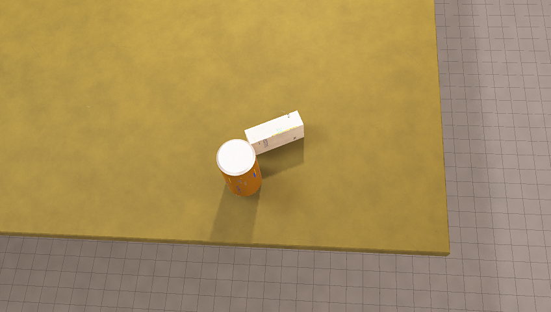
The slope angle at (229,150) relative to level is 0 deg.
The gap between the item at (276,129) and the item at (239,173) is 1.8cm.
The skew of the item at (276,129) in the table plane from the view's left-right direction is 21 deg.
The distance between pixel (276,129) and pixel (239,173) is 13.7cm.
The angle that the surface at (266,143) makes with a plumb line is 0 deg.
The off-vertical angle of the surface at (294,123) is 89 deg.
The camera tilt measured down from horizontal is 68 deg.
